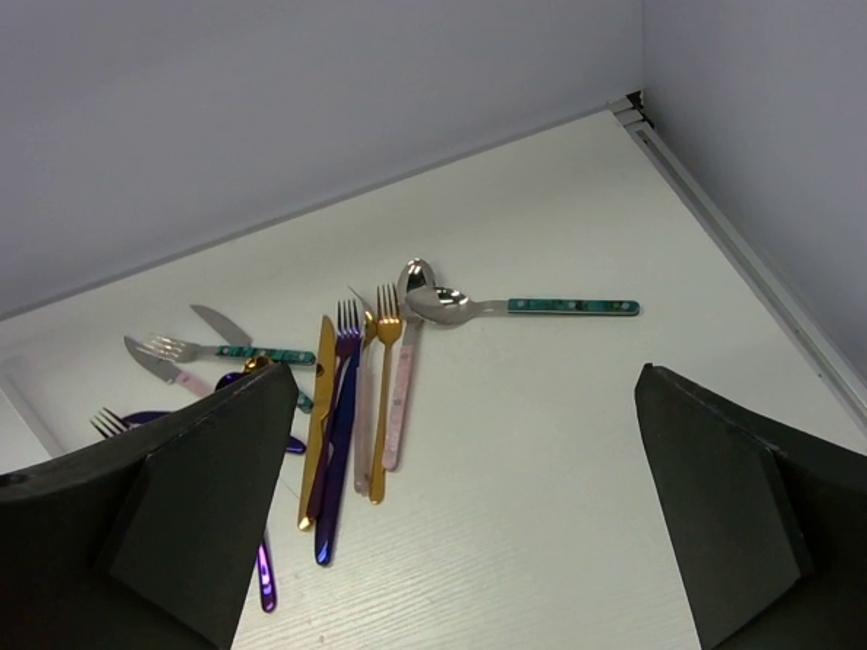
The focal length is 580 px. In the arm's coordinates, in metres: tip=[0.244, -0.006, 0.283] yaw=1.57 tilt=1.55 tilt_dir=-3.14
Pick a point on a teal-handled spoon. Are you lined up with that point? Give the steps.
Teal-handled spoon: pixel (510, 306)
Spot straight below the gripper: (571, 611)
Offset right in the image ≈ -0.026 m
Offset up in the image ≈ 0.250 m
Image right, in the arm's axes = (cos(yaw), sin(yaw)) = (cos(1.57), sin(1.57)) = (0.001, 1.000)
Image up, in the arm's axes = (-sin(yaw), cos(yaw)) = (-1.000, 0.001)
Move = offset right × image right + offset up × image up = -0.026 × (0.001, 1.000) + 0.250 × (-1.000, 0.001) = (-0.250, -0.026) m
Target = tip + move = (0.244, -0.006) + (-0.250, -0.026) = (-0.006, -0.032) m
Length of the move = √((-0.250)² + (-0.026)²) = 0.251 m
Lined up (within 0.02 m)? 0.251 ≥ 0.02, so no
